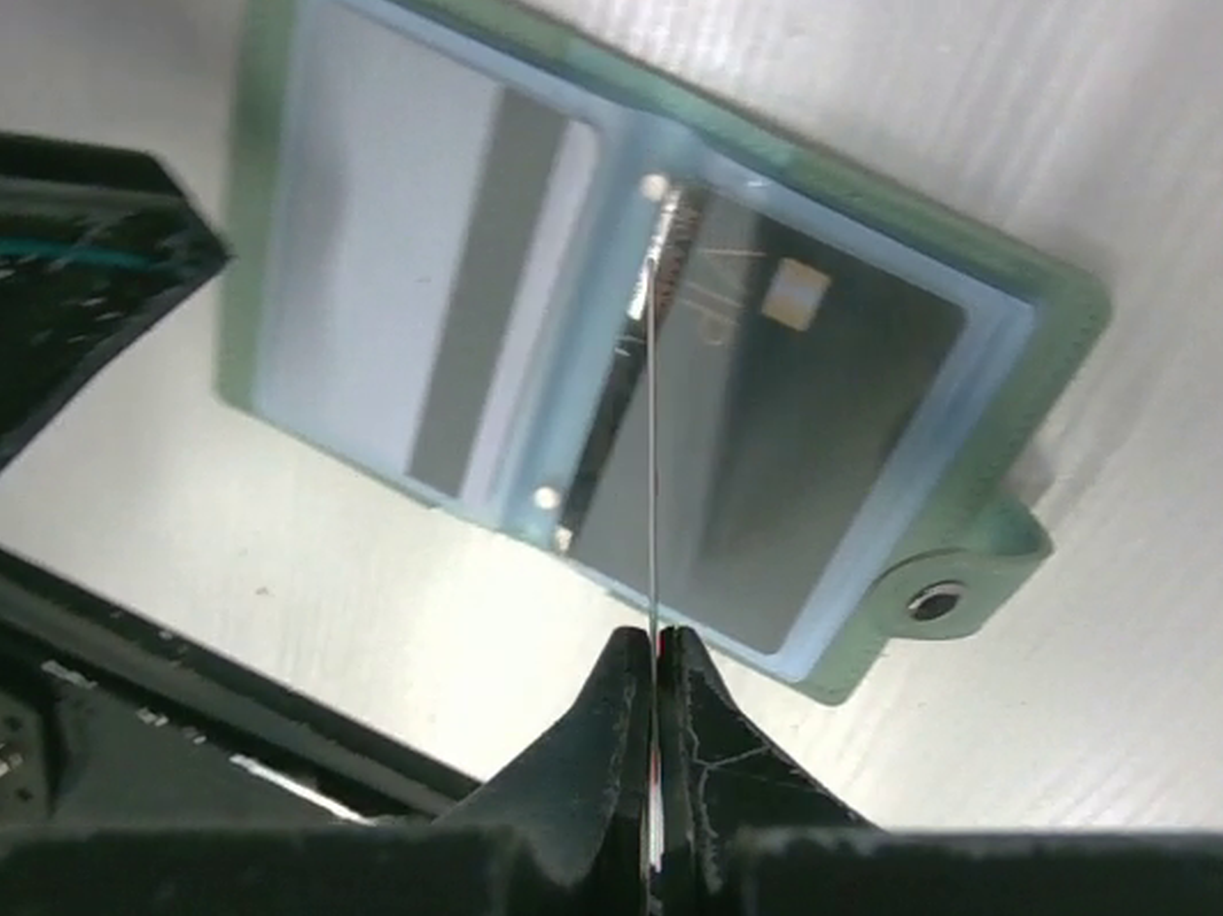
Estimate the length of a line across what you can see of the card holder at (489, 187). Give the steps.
Actual size ≈ 17.2 cm
Edge pixels: (234, 147), (1037, 526)
Apparent size = √((1037 - 234)² + (526 - 147)²) = 888 px
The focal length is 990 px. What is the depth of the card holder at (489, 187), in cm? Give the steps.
Depth = focal length · actual size / apparent size = 990 · 17.2 / 888 = 19.2 cm
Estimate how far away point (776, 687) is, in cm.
22.9
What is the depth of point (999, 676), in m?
0.211
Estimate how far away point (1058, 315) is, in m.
0.166
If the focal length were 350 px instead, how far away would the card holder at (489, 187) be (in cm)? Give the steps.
Depth = focal length · actual size / apparent size = 350 · 17.2 / 888 = 6.8 cm
